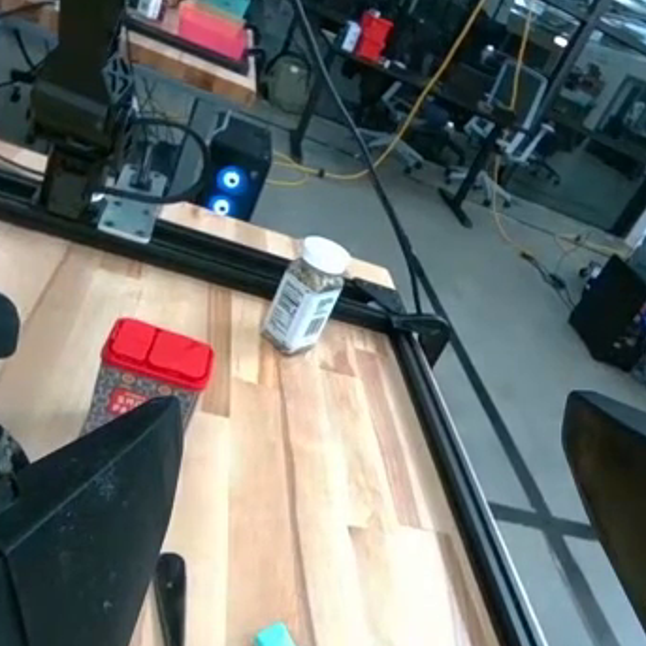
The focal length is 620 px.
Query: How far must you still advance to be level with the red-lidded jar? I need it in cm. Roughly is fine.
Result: 24cm.
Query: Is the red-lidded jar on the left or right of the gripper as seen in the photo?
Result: Left.
